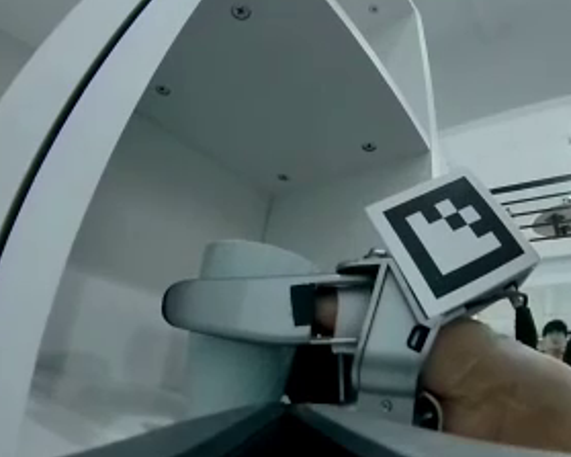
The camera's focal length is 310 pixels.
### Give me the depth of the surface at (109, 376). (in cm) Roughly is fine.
about 26 cm

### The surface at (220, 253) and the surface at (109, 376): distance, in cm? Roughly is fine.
about 21 cm

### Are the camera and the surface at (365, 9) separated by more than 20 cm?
yes

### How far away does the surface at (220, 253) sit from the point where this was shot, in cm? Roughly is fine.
about 18 cm

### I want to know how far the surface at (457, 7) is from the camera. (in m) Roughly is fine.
about 2.81 m

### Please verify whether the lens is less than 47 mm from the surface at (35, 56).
no

